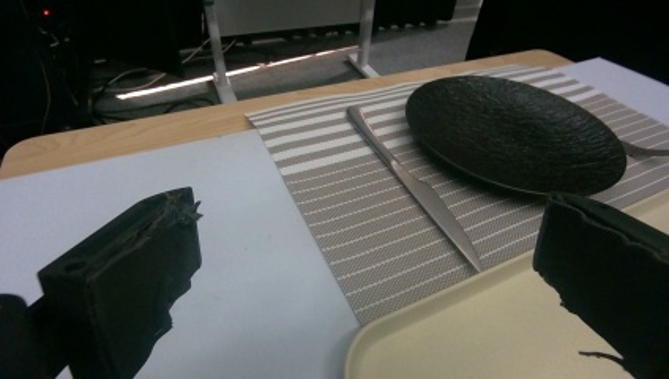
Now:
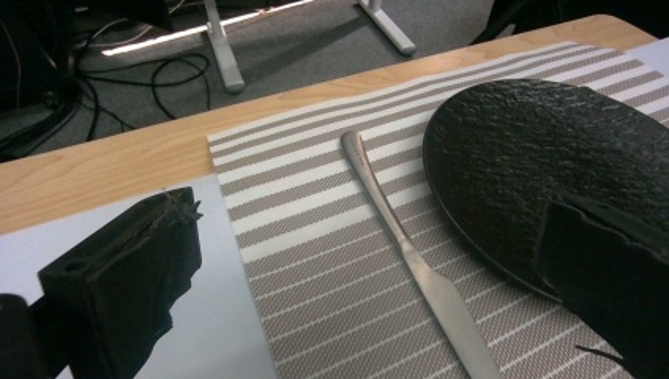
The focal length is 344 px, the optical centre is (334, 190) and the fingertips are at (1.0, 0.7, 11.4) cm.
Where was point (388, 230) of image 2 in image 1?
[384, 159]
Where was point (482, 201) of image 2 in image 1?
[448, 141]
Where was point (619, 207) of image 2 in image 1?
[543, 148]
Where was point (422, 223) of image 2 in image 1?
[407, 156]
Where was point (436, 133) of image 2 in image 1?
[414, 103]
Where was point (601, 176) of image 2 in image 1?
[531, 132]
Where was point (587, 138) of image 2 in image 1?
[523, 112]
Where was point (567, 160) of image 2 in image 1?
[508, 124]
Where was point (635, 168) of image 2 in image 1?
[555, 128]
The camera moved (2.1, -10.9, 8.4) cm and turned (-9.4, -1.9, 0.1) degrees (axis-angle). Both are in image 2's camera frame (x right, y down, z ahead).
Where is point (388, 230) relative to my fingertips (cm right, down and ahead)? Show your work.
Same point in image 1: (384, 159)
Lens distortion: small
With the camera's turn undone = (384, 159) rotated by (9.4, 1.9, -0.1) degrees = (397, 100)
Disparity in y = 100 - 230 = -130 px
Pixels from centre = 100 - 190 = -90 px
Depth = (focal length · move down - pixels from centre · move ahead) / disparity = (344 · (-10.9) - (-90) · 8.4) / (-130) = (-3749.6 - (-756)) / (-130) = -2993.6 / (-130) = 23.0 cm
Right of the camera = (x - centre x) · depth / focal length = (388 - 334) · 23.0 / 344 = 3.6 cm
Down from the camera = (y - centre y) · depth / focal length = (230 - 190) · 23.0 / 344 = 2.7 cm
From the fingertips = (right, down, depth) - fingertips = (3.6, 2.7, 23.0) - (1.0, 0.7, 11.4) = (2.6, 2.0, 11.6) cm
Would closing now pinch that exact spot? no
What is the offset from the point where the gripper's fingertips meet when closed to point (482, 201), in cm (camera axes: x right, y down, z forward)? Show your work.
Same point in image 1: (448, 141)
Lens distortion: small
With the camera's turn undone = (448, 141) rotated by (9.4, 1.9, -0.1) degrees = (465, 80)
Disparity in y = 80 - 201 = -121 px
Pixels from centre = 80 - 190 = -110 px
Depth = (focal length · move down - pixels from centre · move ahead) / disparity = (344 · (-10.9) - (-110) · 8.4) / (-121) = (-3749.6 - (-924)) / (-121) = -2825.6 / (-121) = 23.4 cm
Right of the camera = (x - centre x) · depth / focal length = (482 - 334) · 23.4 / 344 = 10.1 cm
Down from the camera = (y - centre y) · depth / focal length = (201 - 190) · 23.4 / 344 = 0.7 cm
From the fingertips = (right, down, depth) - fingertips = (10.1, 0.7, 23.4) - (1.0, 0.7, 11.4) = (9.1, 0.0, 12.0) cm
Would closing now pinch that exact spot? no
